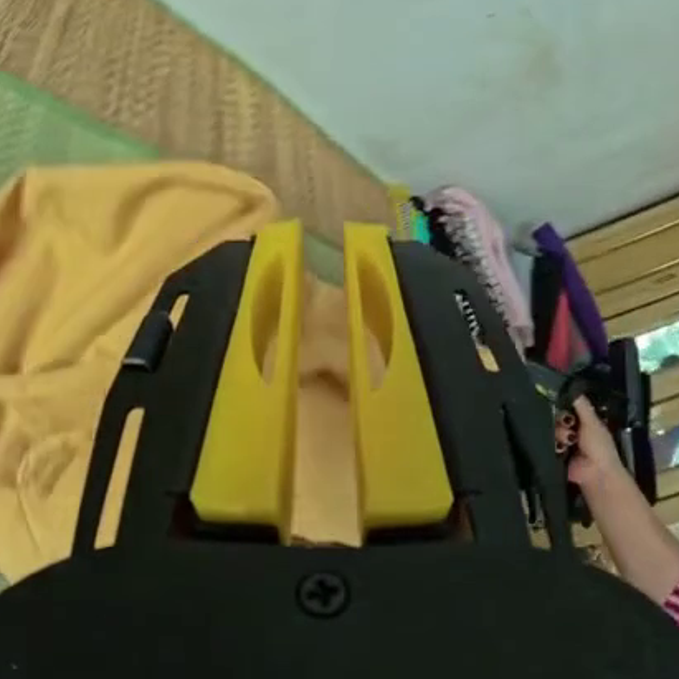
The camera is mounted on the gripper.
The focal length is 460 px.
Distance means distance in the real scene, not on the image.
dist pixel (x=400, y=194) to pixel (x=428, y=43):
42.3 cm
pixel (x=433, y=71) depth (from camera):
68.5 cm
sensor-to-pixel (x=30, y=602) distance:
4.9 cm
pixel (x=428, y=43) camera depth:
62.0 cm
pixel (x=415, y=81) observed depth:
70.3 cm
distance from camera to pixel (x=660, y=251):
140.2 cm
